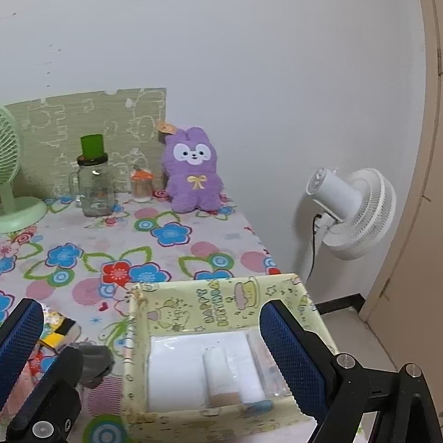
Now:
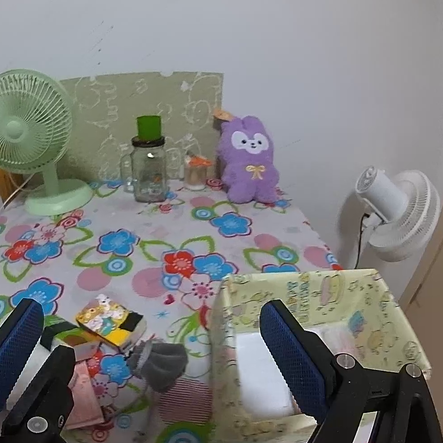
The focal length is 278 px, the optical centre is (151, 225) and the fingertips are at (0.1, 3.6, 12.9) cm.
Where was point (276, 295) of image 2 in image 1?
[187, 301]
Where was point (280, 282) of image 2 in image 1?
[189, 289]
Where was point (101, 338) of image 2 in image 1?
[40, 342]
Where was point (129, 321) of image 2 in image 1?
[63, 326]
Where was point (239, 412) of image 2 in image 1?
[127, 403]
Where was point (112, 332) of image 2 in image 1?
[49, 336]
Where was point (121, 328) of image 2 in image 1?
[56, 332]
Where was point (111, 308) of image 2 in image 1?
[50, 315]
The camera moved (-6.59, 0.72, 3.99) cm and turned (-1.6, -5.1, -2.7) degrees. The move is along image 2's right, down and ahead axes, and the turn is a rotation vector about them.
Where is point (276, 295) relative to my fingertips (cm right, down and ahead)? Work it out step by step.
In image 1: (187, 301)
Lens distortion: too large to triangulate
Depth ≈ 26.0 cm
Right of the camera ≈ 13.0 cm
Down from the camera ≈ 7.3 cm
Offset = (right, down, depth) - fingertips = (13.0, 7.3, 26.0) - (0.1, 3.6, 12.9) = (12.9, 3.7, 13.1) cm
Would the fingertips close on that exact spot? no
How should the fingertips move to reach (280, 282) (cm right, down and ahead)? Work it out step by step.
In image 1: (189, 289)
Lens distortion: too large to triangulate
Depth ≈ 25.3 cm
Right of the camera ≈ 13.0 cm
Down from the camera ≈ 5.8 cm
Offset = (right, down, depth) - fingertips = (13.0, 5.8, 25.3) - (0.1, 3.6, 12.9) = (12.9, 2.2, 12.4) cm
Would the fingertips close on that exact spot? no
